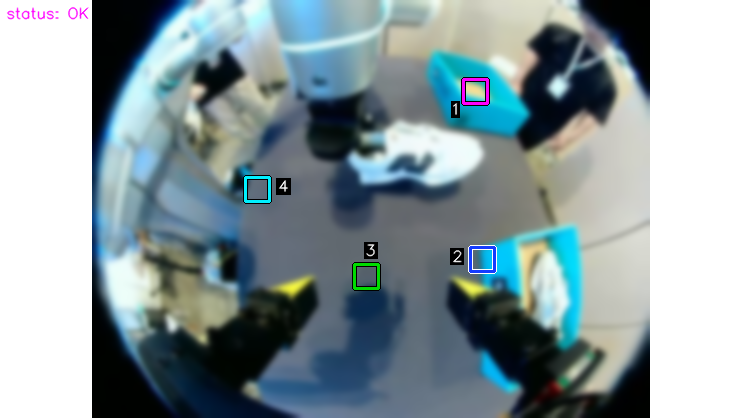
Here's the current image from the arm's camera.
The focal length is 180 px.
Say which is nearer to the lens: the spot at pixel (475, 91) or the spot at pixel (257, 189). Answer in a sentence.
Out of the spot at pixel (475, 91) and the spot at pixel (257, 189), closest to the camera is the spot at pixel (257, 189).
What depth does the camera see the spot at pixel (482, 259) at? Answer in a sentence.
The spot at pixel (482, 259) lies at roughly 402 mm from the camera.
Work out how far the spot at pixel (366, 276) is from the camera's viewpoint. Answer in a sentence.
Looking through the camera, the spot at pixel (366, 276) is about 389 mm away.
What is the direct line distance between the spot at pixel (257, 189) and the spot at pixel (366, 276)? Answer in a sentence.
Measured point to point, the spot at pixel (257, 189) and the spot at pixel (366, 276) are 394 mm apart.
